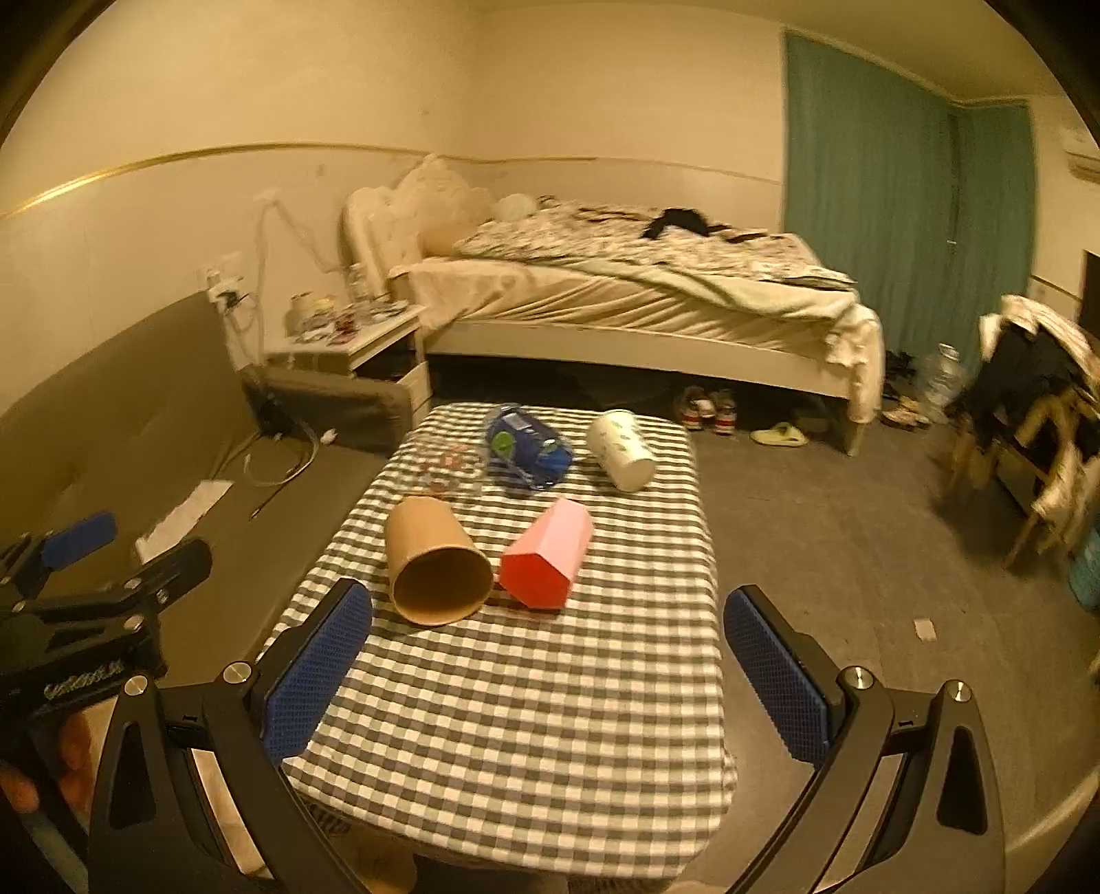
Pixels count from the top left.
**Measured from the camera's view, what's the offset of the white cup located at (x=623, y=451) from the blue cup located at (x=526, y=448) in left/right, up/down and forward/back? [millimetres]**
right: 109, then down: 4, then back: 5

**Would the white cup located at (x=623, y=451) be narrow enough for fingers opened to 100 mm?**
Yes

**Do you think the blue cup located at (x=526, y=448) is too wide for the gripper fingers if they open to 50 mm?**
Yes

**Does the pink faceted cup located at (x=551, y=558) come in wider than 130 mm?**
No

